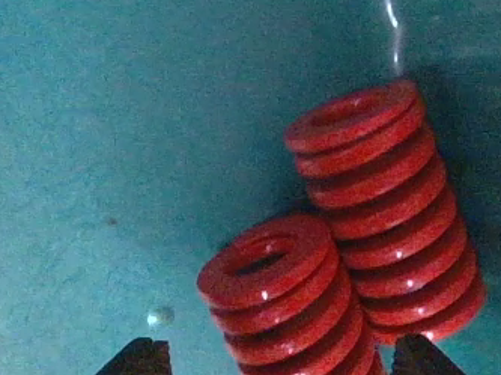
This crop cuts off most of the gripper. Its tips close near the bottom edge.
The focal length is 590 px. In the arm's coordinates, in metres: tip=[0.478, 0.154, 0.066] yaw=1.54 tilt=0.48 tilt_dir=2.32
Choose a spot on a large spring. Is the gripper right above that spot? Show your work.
Large spring: pixel (285, 306)
Spot straight below the gripper: (257, 327)
Error right in the image: about 0.005 m
Error up in the image: about 0.005 m
Image right, in the arm's axes = (cos(yaw), sin(yaw)) = (cos(1.54), sin(1.54)) = (0.031, 1.000)
Image up, in the arm's axes = (-sin(yaw), cos(yaw)) = (-1.000, 0.031)
Move = error right * image right + error up * image up = 0.005 * (0.031, 1.000) + 0.005 * (-1.000, 0.031) = (-0.005, 0.005) m
Goal = tip + move = (0.478, 0.154) + (-0.005, 0.005) = (0.473, 0.159) m
Distance to move = sqrt((-0.005)^2 + 0.005^2) = 0.007 m
Lined up (within 0.02 m)? 0.007 < 0.02, so yes
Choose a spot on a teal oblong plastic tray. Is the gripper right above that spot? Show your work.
Teal oblong plastic tray: pixel (77, 9)
Spot straight below the gripper: (257, 327)
Error right in the image: about -0.028 m
Error up in the image: about 0.061 m
Image right, in the arm's axes = (cos(yaw), sin(yaw)) = (cos(1.54), sin(1.54)) = (0.031, 1.000)
Image up, in the arm's axes = (-sin(yaw), cos(yaw)) = (-1.000, 0.031)
Move = error right * image right + error up * image up = -0.028 * (0.031, 1.000) + 0.061 * (-1.000, 0.031) = (-0.062, -0.026) m
Goal = tip + move = (0.478, 0.154) + (-0.062, -0.026) = (0.416, 0.128) m
Distance to move = sqrt((-0.062)^2 + (-0.026)^2) = 0.067 m
Lined up (within 0.02 m)? 0.067 >= 0.02, so no
